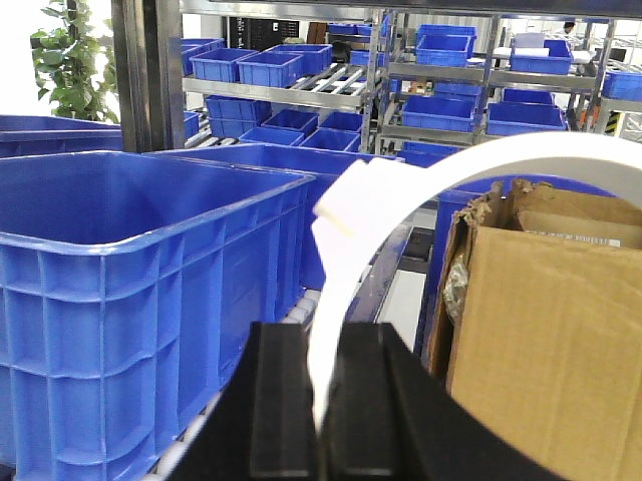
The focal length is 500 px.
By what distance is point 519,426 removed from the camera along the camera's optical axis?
33.8 centimetres

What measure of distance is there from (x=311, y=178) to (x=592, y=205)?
331 millimetres

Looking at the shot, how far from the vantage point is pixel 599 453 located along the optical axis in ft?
1.055

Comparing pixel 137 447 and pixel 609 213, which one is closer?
pixel 137 447

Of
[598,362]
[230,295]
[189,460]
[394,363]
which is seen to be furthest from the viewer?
[230,295]

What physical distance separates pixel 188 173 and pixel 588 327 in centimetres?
52.8

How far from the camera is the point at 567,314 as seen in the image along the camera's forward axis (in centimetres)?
31.8

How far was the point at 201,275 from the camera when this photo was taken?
0.386 meters

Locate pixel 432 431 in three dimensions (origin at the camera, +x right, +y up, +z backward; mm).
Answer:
(17, -32, -75)

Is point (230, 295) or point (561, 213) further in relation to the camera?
point (561, 213)

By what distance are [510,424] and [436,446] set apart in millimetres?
309

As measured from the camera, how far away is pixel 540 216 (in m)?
0.599

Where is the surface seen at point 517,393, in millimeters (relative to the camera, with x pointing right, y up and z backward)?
(130, -116, -335)

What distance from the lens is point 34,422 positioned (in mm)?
309

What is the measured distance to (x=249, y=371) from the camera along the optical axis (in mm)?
94

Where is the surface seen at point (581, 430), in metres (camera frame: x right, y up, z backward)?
(0.167, -0.136, -0.324)

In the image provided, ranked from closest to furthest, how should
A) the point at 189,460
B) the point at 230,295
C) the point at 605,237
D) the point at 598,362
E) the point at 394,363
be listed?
the point at 189,460 < the point at 394,363 < the point at 598,362 < the point at 230,295 < the point at 605,237

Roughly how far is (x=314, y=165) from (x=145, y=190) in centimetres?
46.8

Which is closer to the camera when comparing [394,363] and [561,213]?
[394,363]

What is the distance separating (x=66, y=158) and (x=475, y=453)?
67.0 centimetres

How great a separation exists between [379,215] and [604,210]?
0.561 metres

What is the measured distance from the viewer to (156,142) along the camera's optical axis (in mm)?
1001

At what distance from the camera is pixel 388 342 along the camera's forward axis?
0.341 ft
